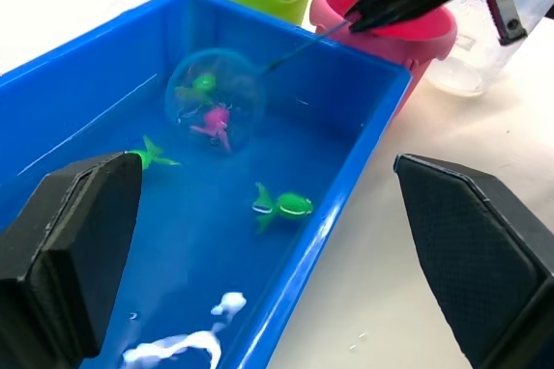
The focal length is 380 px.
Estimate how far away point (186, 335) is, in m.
0.195
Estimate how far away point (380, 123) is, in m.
0.235
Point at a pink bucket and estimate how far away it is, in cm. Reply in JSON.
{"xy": [411, 43], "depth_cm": 27.5}
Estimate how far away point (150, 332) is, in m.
0.194
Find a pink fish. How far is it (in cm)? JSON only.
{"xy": [216, 119], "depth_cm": 28.6}
